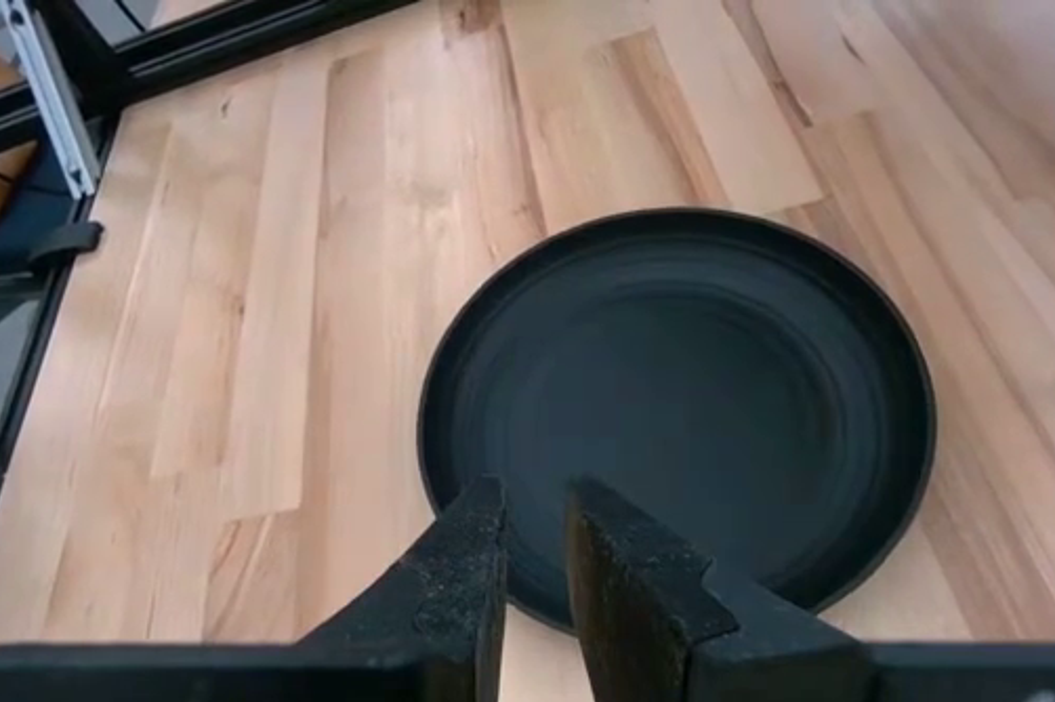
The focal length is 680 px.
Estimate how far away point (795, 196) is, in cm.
33.4
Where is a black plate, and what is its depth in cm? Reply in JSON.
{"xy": [679, 360], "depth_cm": 29.8}
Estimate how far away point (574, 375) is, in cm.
30.9
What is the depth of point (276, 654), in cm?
3.5
